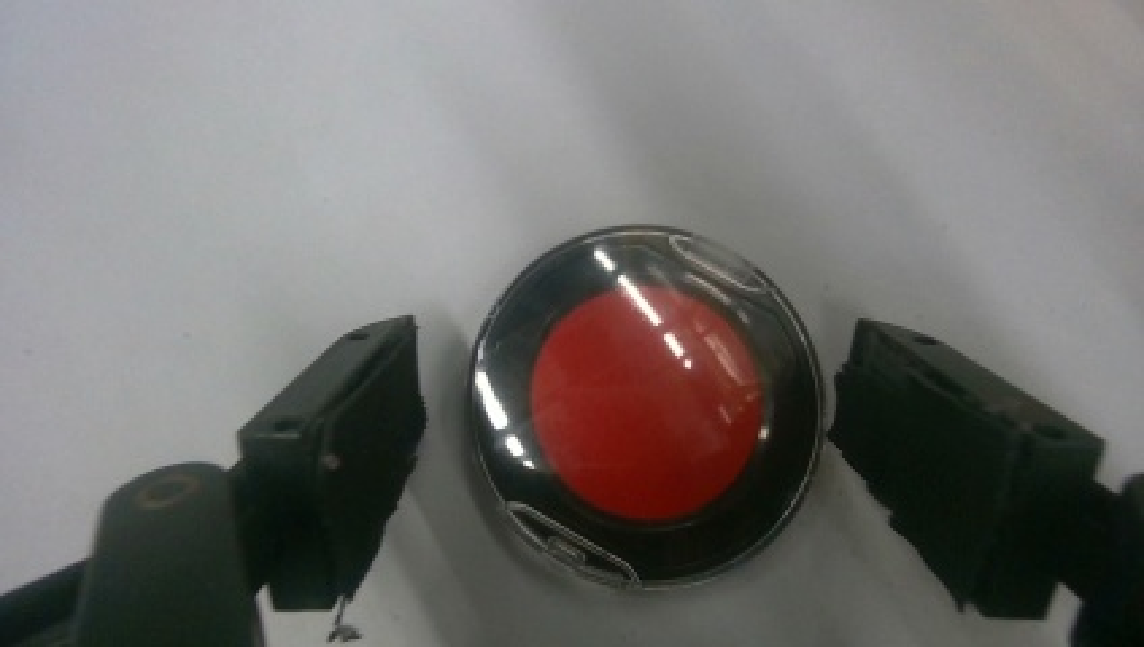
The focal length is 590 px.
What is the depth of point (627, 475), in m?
0.098
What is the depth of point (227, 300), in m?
0.108
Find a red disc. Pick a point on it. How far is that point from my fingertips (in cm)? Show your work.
Where the fingertips would meet: pixel (617, 356), depth ≈ 11.2 cm
Red disc: pixel (646, 376), depth ≈ 10.2 cm
Ahead = object depth − fingertip depth = 10.2 − 11.2 = -1.0 cm
Right of the fingertips ≈ 0.4 cm
Down from the fingertips ≈ 0.3 cm
Straight-line distance = √(ahead² + right² + down²) = √((-1.0)² + 0.4² + 0.3²) = 1.1 cm
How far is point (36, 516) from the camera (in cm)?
9.9
